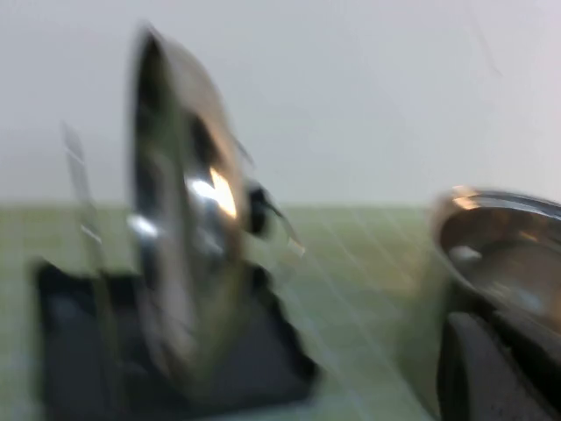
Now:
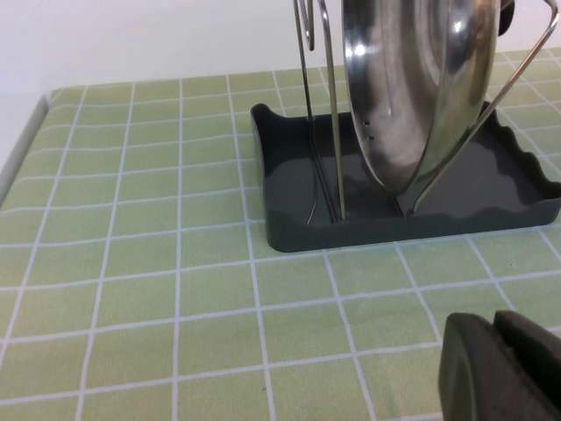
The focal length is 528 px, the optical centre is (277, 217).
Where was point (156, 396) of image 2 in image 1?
out of view
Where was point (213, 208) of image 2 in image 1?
out of view
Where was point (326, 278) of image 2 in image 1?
out of view
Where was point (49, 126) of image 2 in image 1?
out of view
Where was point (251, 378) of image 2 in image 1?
out of view
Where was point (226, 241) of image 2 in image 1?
out of view
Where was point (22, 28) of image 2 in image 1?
out of view
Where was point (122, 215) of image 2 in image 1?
out of view
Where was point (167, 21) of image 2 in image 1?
out of view
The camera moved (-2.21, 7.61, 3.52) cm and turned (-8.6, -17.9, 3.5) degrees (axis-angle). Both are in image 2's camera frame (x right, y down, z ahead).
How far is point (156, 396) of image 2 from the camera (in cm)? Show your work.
In image 1: out of view, so can't triangulate
Depth ≈ 29.1 cm
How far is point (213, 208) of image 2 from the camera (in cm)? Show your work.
In image 1: out of view, so can't triangulate
Depth ≈ 42.3 cm
